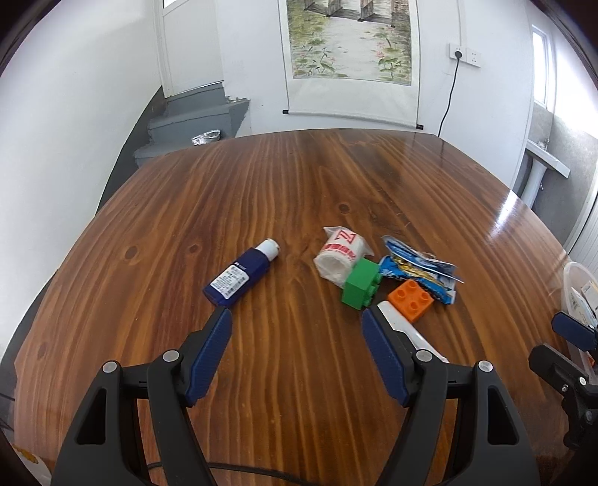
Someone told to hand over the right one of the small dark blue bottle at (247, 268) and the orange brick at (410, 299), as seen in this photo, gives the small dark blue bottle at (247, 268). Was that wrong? yes
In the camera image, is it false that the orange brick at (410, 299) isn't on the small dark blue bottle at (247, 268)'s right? yes
